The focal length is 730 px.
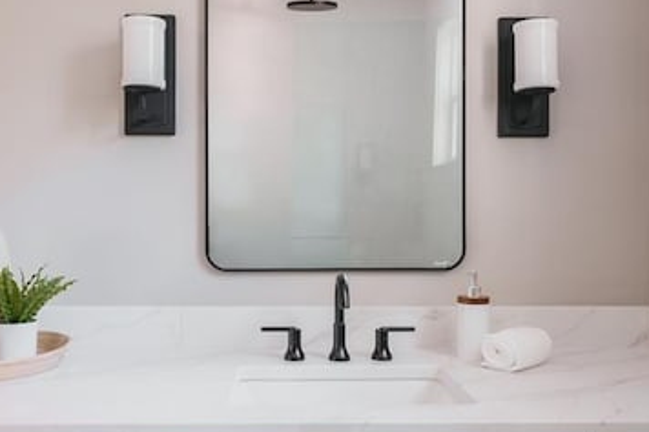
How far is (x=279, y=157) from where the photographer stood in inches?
71.9

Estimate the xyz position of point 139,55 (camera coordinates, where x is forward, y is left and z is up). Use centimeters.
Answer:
(169, 43, 38)

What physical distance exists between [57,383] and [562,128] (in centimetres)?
133

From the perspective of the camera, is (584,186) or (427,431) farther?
(584,186)

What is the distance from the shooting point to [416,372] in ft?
5.52

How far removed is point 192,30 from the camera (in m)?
1.83

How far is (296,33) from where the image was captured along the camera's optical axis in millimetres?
1816

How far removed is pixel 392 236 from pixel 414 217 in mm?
72

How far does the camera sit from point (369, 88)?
1828 millimetres

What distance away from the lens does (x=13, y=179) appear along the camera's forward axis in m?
1.81

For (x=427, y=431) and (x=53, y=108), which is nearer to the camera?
(x=427, y=431)

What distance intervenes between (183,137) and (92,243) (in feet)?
1.15

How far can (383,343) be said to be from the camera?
5.68 feet

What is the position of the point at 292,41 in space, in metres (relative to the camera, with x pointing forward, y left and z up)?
(1.82, 0.08, 0.44)

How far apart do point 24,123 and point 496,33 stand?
1212 millimetres

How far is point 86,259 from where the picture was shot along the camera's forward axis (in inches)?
72.0

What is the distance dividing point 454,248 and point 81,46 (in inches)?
42.1

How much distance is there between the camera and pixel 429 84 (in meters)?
1.84

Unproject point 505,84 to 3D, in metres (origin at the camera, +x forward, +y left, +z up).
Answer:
(1.84, -0.46, 0.33)

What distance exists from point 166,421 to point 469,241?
3.11 ft
